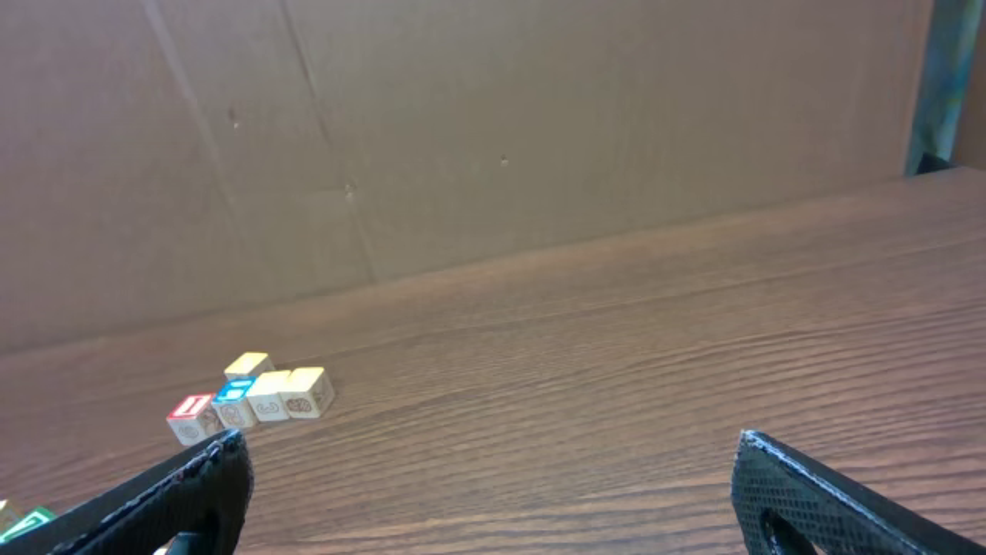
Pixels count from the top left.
> From the fingertips, how far forward (along the gripper axis) is the pale block at (x=305, y=392)? Report lengths in cm.
25.9
> Left or right of the gripper: the pale block at (x=305, y=392)?
left
